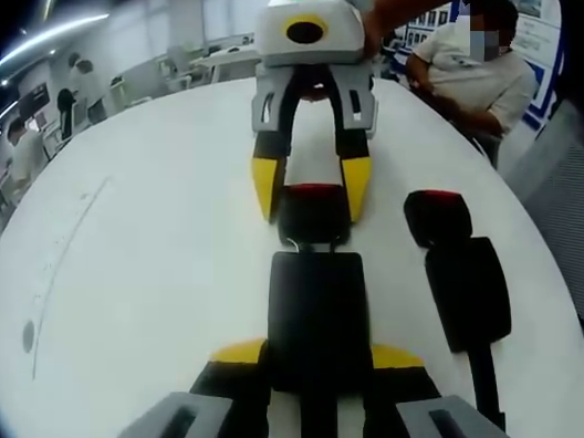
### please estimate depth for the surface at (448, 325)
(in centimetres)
10.8 centimetres

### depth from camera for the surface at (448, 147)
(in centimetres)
27.5 centimetres

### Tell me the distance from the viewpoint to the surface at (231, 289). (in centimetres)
14.6 centimetres

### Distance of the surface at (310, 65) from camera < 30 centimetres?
Yes

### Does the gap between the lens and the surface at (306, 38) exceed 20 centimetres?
No

